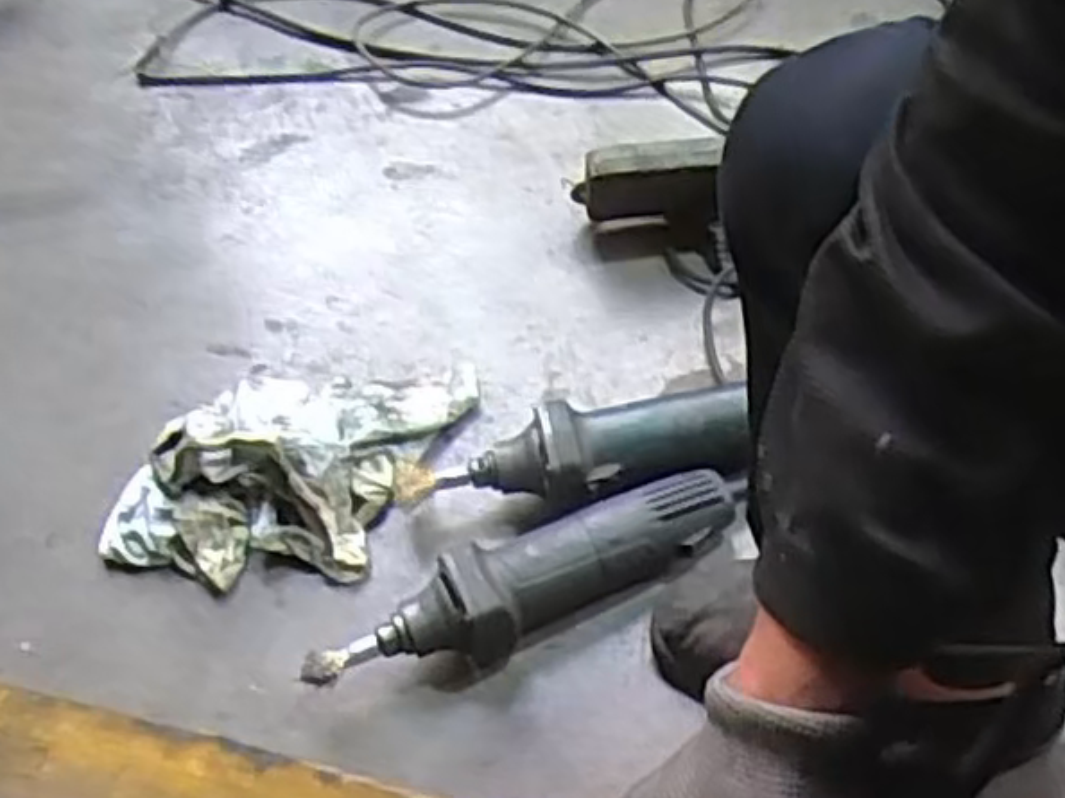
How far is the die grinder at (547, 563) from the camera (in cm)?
79.1
